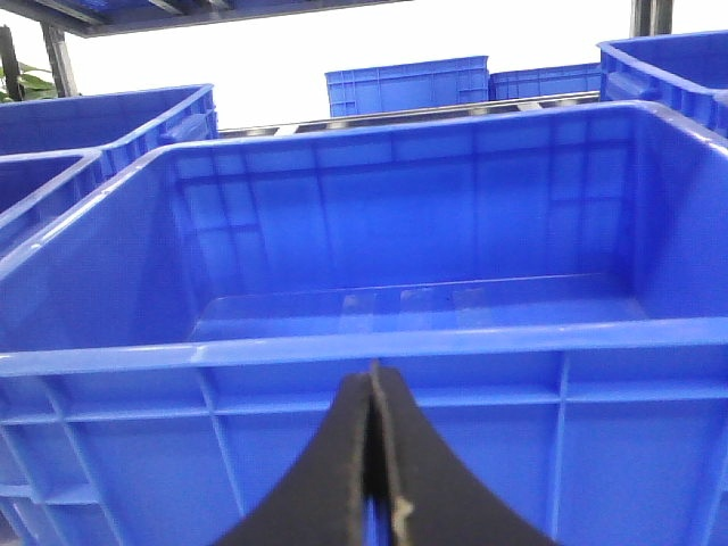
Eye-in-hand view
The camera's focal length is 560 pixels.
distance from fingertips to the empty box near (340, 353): 8.7 cm
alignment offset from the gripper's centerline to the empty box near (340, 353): left 1.0 cm, then down 3.2 cm
